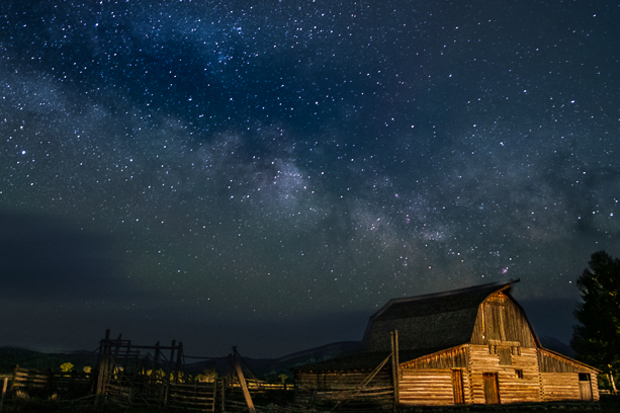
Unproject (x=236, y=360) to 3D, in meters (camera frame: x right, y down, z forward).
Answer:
(-3.51, 7.18, 26.59)

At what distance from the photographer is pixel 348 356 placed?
42122 mm

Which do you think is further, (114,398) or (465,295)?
(465,295)

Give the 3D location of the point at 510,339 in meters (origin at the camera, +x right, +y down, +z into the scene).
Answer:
(13.92, 9.12, 39.60)

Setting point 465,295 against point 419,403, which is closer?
point 419,403

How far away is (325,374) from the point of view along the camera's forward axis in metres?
37.1

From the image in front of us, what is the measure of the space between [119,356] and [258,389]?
32.4 feet

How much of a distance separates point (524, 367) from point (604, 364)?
90.4 ft

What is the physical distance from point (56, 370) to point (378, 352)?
22599 mm

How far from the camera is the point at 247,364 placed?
118 ft

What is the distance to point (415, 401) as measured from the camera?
34401mm

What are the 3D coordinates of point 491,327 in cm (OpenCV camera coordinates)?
(1229, 809, 3856)

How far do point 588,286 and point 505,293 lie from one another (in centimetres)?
3079

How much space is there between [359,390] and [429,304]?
38.3ft

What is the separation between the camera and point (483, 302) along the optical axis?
38.5 m

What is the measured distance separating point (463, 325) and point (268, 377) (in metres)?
30.3

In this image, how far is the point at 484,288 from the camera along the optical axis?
40.1 meters

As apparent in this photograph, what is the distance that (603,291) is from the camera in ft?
202

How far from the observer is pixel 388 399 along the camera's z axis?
110 ft

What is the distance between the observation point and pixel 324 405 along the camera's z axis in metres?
34.9
